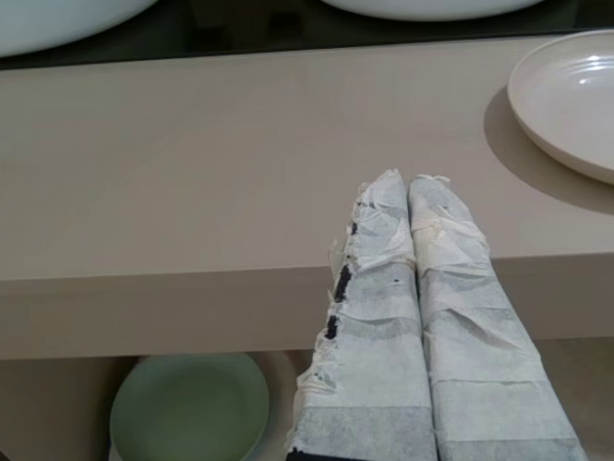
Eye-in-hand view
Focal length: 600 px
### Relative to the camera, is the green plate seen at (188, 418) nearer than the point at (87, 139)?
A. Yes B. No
B.

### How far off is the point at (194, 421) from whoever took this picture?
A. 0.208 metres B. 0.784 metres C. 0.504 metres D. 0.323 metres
B.

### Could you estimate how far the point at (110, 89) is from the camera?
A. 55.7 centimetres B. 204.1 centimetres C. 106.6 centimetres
A.

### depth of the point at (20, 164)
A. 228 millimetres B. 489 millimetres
B.

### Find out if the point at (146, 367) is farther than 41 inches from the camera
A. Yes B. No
B.

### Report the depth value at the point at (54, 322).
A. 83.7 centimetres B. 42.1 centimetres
B.

